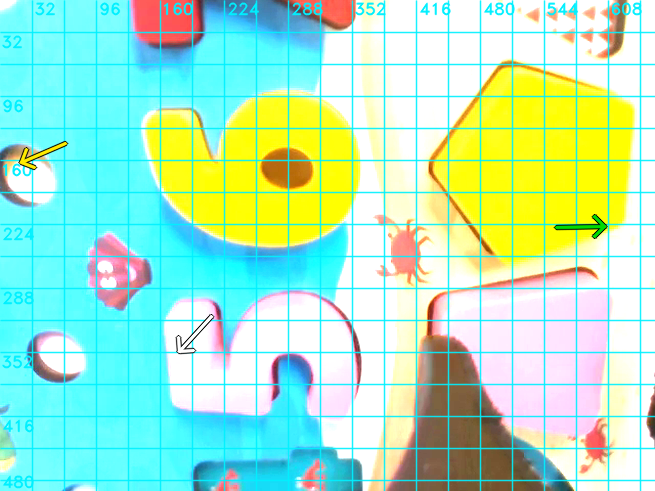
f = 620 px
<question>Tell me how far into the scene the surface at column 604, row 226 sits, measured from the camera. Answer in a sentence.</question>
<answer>In this image, the depth of the surface at column 604, row 226 is roughly 116 mm.</answer>
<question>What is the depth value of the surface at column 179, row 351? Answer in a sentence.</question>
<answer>The range from the camera to the surface at column 179, row 351 is 126 mm.</answer>
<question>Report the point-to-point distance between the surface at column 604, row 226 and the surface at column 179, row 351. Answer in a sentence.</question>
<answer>Measured point to point, the surface at column 604, row 226 and the surface at column 179, row 351 are 85 mm apart.</answer>
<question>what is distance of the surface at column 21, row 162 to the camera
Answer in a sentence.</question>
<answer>The surface at column 21, row 162 lies at roughly 124 mm from the camera.</answer>
